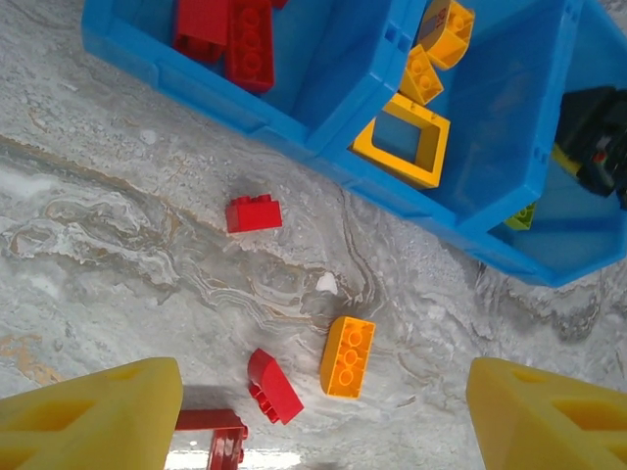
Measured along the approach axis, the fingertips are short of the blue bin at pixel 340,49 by 235 mm.
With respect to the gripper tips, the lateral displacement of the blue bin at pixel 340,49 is 12 mm to the right.
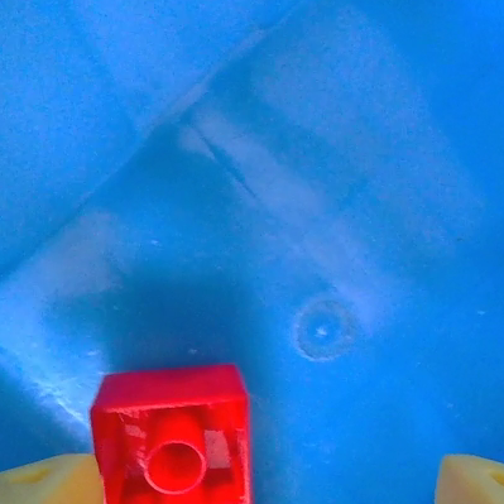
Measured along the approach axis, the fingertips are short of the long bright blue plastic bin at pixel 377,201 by 55 mm.
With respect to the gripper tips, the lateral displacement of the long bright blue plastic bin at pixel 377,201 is 27 mm to the right.
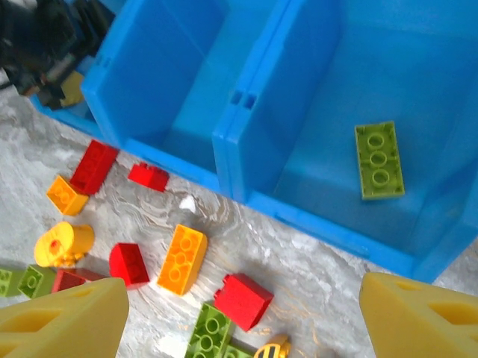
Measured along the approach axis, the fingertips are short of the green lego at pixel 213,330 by 113 mm.
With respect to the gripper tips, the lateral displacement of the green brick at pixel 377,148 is 118 mm to the right.
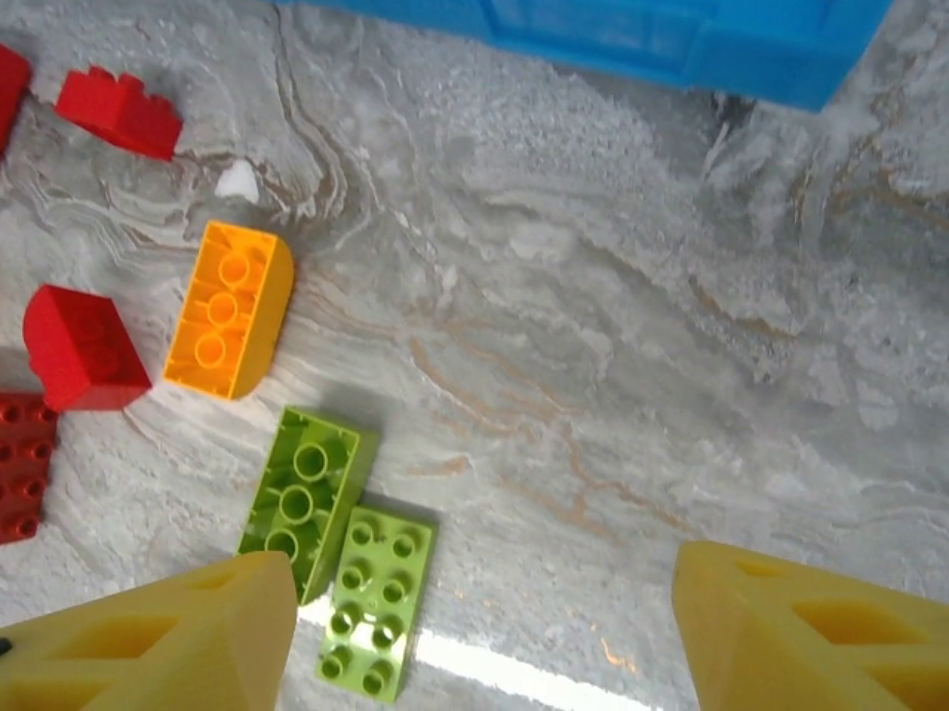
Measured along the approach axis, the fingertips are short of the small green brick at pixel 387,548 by 87 mm.
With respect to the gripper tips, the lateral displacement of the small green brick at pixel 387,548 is 32 mm to the left.
